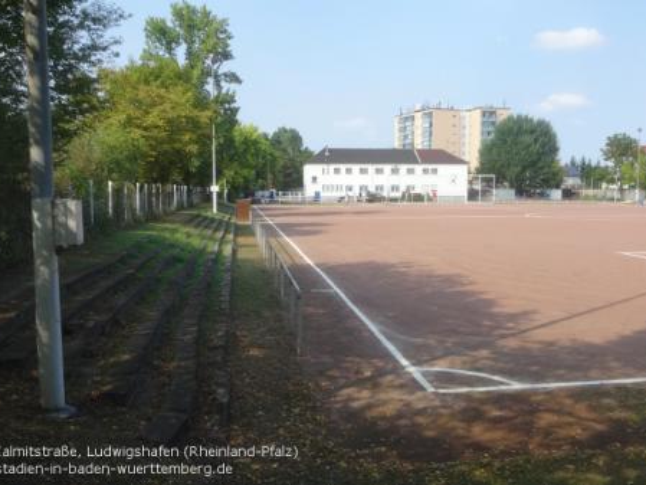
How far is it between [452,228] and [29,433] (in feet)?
115

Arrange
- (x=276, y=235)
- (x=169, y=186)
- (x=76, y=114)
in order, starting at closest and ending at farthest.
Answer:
(x=76, y=114) < (x=276, y=235) < (x=169, y=186)

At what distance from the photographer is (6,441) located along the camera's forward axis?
15.6 ft

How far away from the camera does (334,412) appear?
701 centimetres

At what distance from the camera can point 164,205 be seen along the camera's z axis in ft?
125

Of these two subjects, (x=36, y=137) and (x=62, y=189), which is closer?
(x=36, y=137)

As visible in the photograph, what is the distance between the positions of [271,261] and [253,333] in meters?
9.04

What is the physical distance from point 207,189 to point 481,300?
65.3m

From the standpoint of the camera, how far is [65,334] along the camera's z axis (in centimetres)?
795

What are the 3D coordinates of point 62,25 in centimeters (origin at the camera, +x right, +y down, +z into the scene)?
(-496, -414, 1292)

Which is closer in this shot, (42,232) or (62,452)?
(62,452)

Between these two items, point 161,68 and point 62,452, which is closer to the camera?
point 62,452

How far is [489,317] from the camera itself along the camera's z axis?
1205cm

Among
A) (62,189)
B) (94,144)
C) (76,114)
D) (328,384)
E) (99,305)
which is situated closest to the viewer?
(328,384)

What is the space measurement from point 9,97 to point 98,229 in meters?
7.99

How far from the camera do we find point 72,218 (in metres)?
5.66

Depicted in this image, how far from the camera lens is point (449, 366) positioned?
8782 mm

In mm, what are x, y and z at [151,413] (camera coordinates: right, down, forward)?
(-1521, 1523, 6008)

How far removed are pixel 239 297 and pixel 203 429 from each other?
7.81m

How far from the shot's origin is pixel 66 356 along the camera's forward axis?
7096mm

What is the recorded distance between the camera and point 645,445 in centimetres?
581

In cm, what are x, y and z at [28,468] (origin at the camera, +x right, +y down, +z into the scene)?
(-187, 144, 431)

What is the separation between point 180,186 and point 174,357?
147 ft
